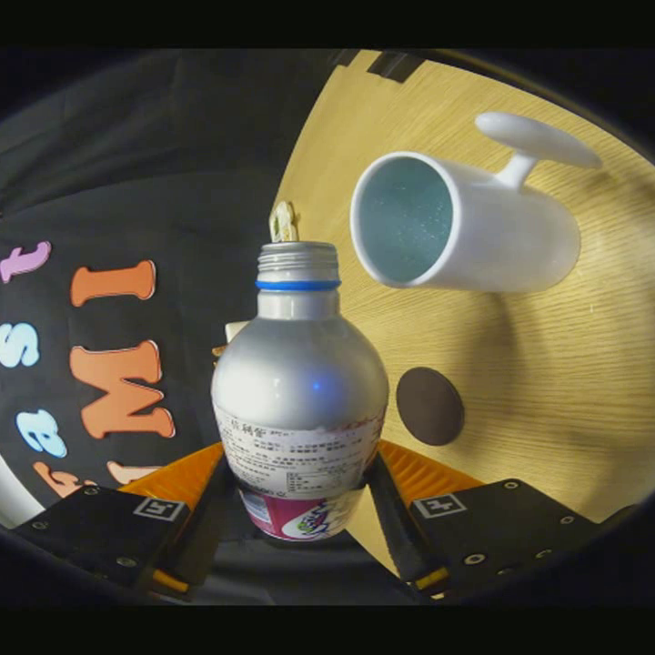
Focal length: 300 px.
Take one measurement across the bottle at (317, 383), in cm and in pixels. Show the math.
Actual size ≈ 5.8 cm
Edges: (224, 349), (386, 409)
Size in the image = sqrt((386 - 224)^2 + (409 - 349)^2) = 173 px
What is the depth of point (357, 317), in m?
0.29
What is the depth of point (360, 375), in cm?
8.9
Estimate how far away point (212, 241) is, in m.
0.66
